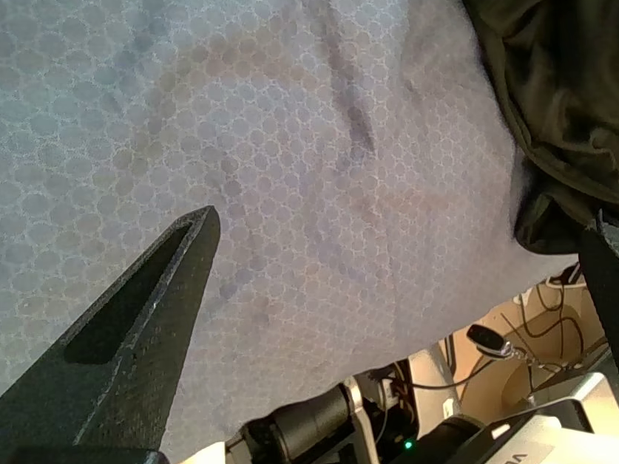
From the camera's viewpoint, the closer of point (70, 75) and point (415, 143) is point (70, 75).
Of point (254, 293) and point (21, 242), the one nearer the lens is point (21, 242).
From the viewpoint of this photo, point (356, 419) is 73.6 cm away.
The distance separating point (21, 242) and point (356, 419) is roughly 66.0 cm.
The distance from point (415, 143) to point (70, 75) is 15.3 cm.
